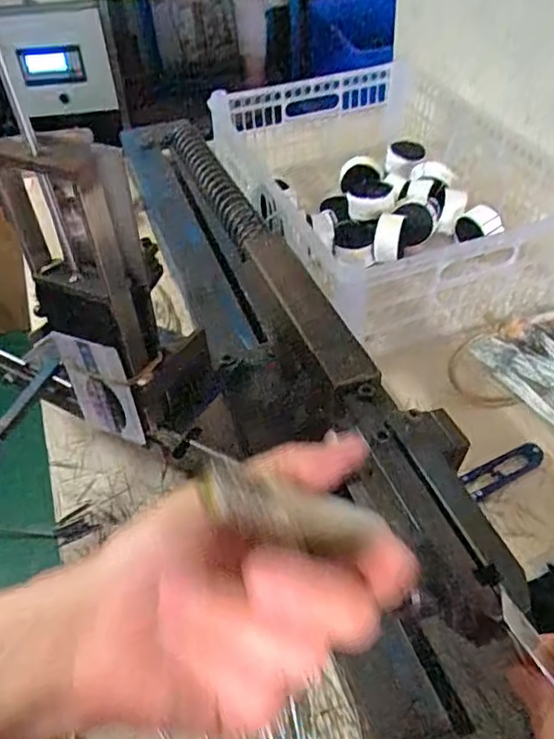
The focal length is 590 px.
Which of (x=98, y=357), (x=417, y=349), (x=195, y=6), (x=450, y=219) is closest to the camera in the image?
(x=98, y=357)

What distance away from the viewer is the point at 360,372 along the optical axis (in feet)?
1.088

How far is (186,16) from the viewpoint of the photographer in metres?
2.339

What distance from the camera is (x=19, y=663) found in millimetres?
210

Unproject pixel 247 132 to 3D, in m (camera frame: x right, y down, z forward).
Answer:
(-0.036, -0.291, 0.757)

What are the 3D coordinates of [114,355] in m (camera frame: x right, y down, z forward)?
(-0.103, -0.009, 0.375)

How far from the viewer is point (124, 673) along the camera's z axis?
0.191 m

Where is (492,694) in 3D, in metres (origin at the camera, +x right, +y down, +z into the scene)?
(0.116, 0.175, 0.309)

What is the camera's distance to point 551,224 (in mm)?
519

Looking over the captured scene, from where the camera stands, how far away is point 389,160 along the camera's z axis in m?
0.762

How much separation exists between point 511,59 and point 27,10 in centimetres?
131.9

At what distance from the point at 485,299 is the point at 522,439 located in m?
0.151

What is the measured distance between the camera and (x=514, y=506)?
1.482 ft

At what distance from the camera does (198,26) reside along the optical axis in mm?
2421

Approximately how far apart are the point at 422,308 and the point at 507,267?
85mm

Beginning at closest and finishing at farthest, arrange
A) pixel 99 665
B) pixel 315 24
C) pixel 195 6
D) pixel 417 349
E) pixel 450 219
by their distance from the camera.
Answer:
pixel 99 665 → pixel 417 349 → pixel 450 219 → pixel 315 24 → pixel 195 6

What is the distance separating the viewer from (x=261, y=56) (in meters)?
2.073

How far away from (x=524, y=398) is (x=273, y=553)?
41.0 centimetres

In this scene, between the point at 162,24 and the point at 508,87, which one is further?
the point at 162,24

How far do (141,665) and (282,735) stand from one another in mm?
182

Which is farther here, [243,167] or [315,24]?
[315,24]
